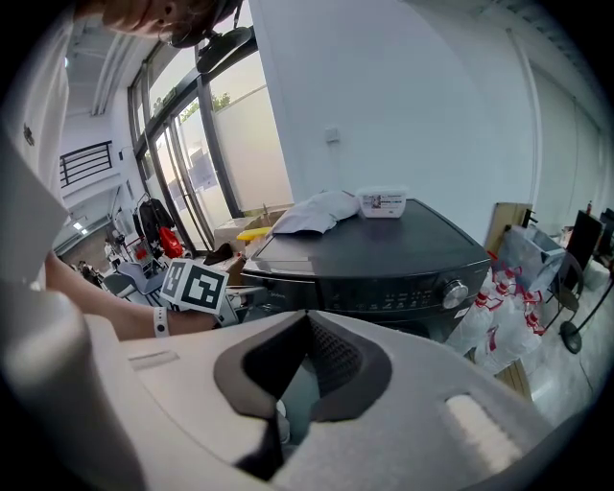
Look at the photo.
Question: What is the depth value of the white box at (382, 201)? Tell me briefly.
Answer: Somewhere near 41.3cm.

